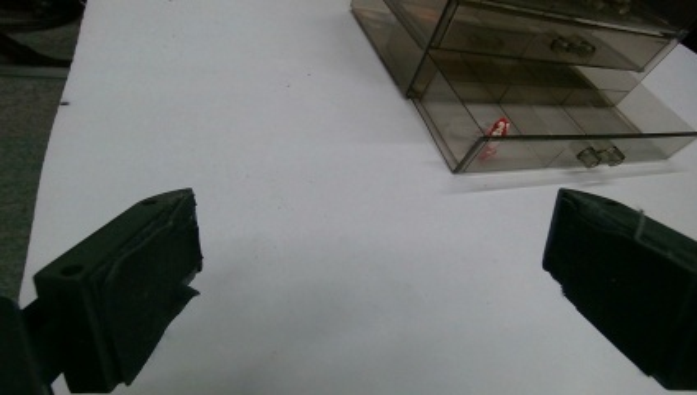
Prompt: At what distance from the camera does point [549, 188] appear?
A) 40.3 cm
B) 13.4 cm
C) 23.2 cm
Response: C

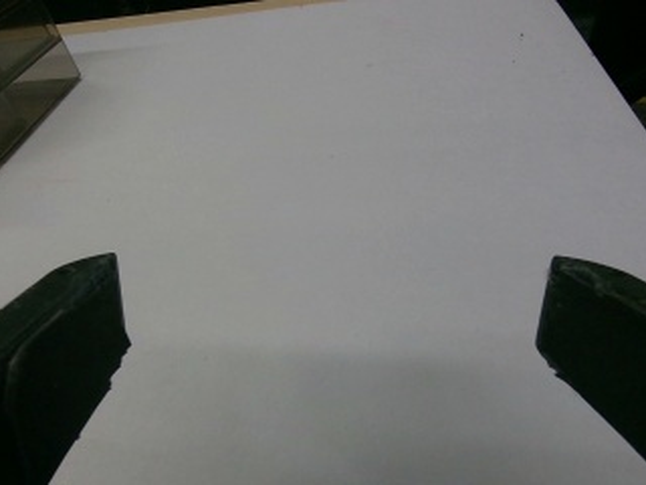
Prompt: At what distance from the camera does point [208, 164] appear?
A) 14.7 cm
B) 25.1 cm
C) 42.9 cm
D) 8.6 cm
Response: B

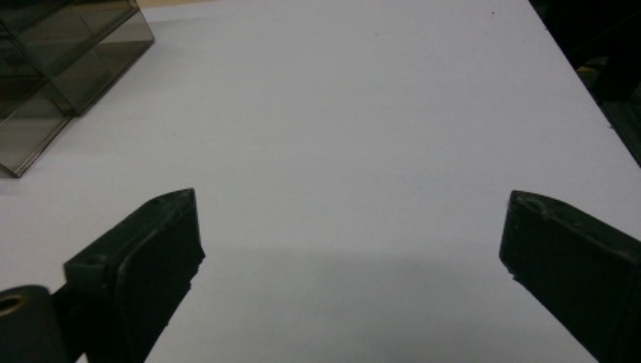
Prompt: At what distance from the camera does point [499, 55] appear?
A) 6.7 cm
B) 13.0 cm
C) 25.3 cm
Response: C

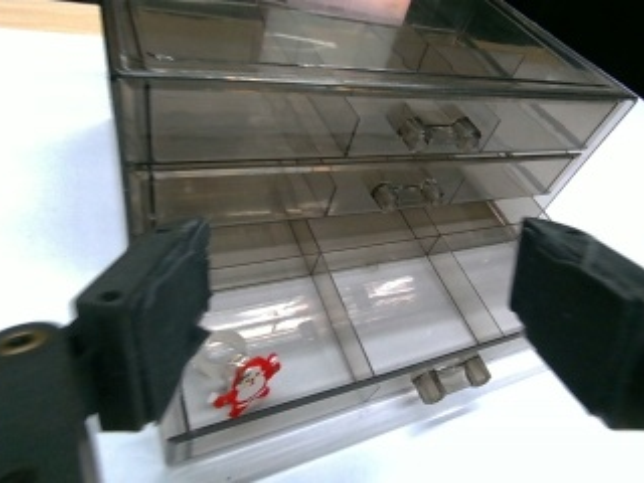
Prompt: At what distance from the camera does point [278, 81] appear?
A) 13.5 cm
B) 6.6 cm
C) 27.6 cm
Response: A

